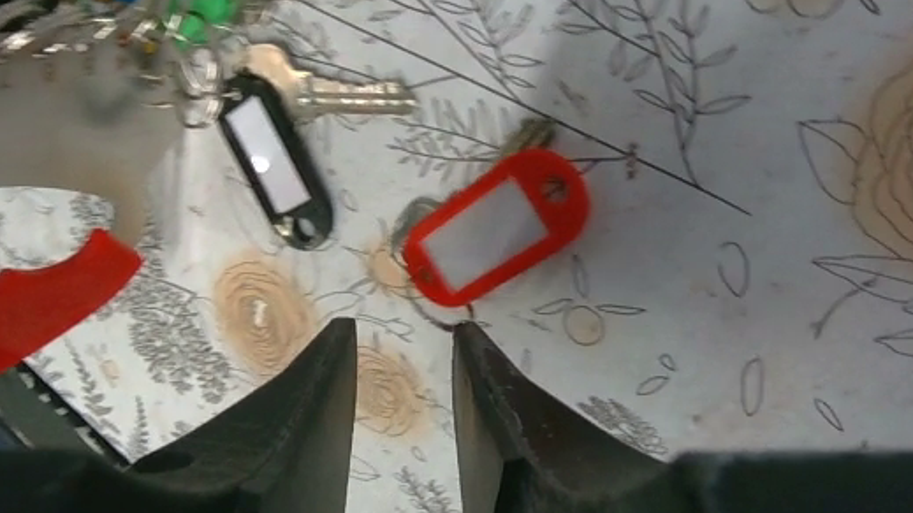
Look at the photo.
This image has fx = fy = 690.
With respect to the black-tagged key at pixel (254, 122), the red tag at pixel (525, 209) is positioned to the right in the frame.
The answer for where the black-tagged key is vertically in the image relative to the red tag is up.
